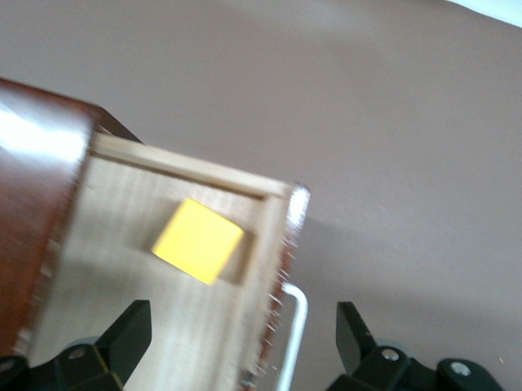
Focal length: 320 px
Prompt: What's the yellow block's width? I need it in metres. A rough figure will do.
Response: approx. 0.05 m

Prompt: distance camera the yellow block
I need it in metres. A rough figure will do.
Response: approx. 0.24 m

